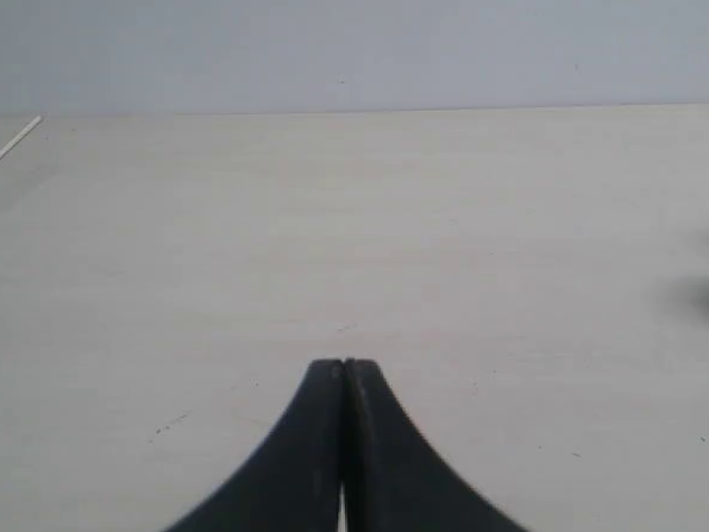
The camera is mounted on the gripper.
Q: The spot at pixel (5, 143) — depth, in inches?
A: It's roughly 24.3 inches from the lens.
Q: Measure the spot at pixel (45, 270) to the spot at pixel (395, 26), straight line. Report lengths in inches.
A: Approximately 15.7 inches.
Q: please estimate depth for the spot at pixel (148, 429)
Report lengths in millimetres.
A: Depth: 326 millimetres.
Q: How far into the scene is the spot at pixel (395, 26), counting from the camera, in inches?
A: Close to 23.3 inches.
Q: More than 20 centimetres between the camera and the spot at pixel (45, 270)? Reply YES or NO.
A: YES
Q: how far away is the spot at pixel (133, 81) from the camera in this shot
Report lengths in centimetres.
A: It's about 62.9 centimetres away.
